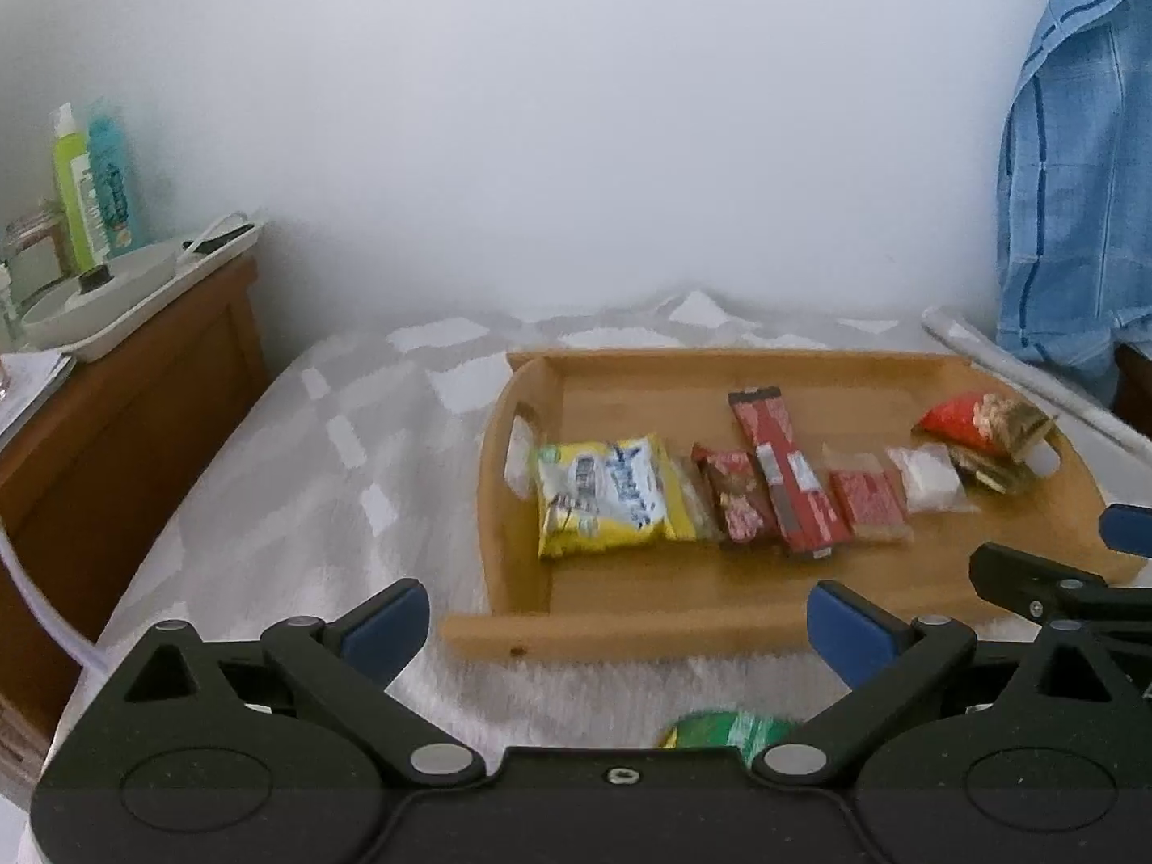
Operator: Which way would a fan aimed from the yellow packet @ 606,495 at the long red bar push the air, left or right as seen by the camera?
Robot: right
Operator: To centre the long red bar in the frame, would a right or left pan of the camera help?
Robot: right
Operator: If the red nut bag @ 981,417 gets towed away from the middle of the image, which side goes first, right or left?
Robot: right
